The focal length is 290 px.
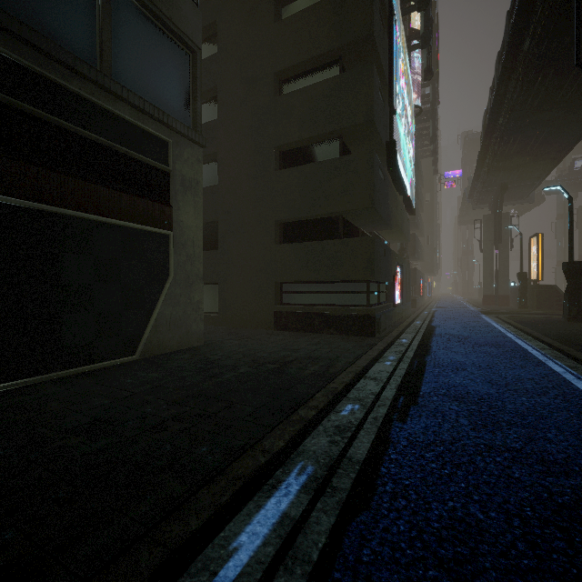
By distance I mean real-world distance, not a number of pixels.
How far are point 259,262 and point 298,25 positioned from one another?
367 inches

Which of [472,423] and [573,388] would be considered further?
[573,388]

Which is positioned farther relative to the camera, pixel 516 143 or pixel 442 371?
pixel 516 143

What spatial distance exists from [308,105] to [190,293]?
847 cm

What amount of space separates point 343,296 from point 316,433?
311 inches

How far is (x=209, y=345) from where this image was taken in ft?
28.9

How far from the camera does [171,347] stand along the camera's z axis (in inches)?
310

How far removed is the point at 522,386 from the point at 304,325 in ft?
23.3

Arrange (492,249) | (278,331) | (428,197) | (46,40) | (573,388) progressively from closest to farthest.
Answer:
1. (573,388)
2. (46,40)
3. (278,331)
4. (492,249)
5. (428,197)

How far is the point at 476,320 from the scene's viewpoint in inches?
618

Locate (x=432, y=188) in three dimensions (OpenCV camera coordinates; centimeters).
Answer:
(1991, -1440, 4097)

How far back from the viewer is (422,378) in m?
5.56

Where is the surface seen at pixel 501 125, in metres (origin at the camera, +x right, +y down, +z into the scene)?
(12.49, -9.85, 17.27)

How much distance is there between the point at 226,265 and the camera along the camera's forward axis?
13086mm

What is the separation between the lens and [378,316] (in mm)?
10477

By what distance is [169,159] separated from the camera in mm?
7918

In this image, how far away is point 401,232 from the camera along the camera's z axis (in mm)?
17125

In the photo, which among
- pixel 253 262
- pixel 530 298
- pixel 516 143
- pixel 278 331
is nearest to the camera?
pixel 278 331

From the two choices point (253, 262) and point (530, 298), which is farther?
point (530, 298)

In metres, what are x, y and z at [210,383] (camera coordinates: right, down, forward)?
(-1.44, 1.65, 5.20)

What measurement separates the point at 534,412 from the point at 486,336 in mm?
7507

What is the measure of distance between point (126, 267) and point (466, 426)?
719 centimetres

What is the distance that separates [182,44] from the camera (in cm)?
845
